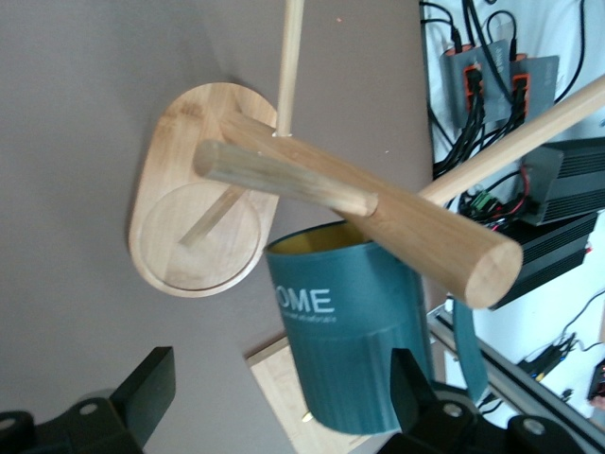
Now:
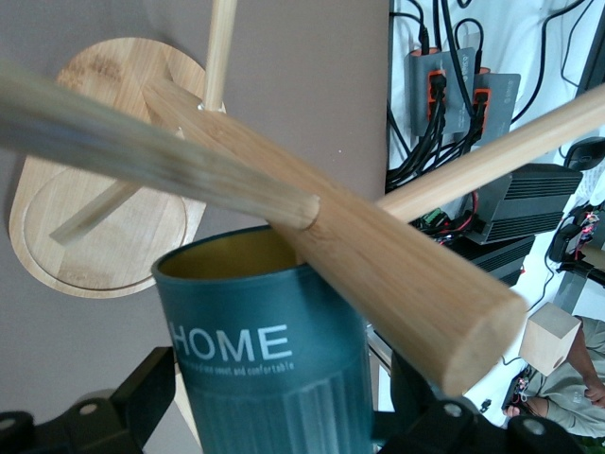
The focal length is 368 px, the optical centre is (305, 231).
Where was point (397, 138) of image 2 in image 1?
[440, 133]
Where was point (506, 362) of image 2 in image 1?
[584, 348]
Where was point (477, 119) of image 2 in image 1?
[518, 105]
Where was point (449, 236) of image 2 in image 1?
[502, 220]
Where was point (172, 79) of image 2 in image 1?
[241, 111]
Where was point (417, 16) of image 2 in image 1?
[447, 19]
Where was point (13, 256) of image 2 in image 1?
[132, 266]
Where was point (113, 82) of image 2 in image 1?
[198, 120]
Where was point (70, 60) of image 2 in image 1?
[166, 108]
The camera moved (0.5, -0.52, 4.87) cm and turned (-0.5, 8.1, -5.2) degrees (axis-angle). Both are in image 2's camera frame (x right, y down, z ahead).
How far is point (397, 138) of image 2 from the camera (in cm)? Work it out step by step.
In image 1: (440, 133)
Lens distortion: small
With the camera's turn undone = (440, 133) rotated by (0.5, -8.1, 5.2) degrees = (392, 144)
Disparity in y = 144 - 138 = 6 px, too small to triangulate
Estimated depth ~ 44.9 cm
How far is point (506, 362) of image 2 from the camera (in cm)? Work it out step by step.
In image 1: (584, 348)
Lens distortion: small
With the camera's turn undone = (584, 348) rotated by (0.5, -8.1, 5.2) degrees = (499, 355)
Disparity in x = 499 - 506 = -7 px, too small to triangulate
Estimated depth ~ 113.6 cm
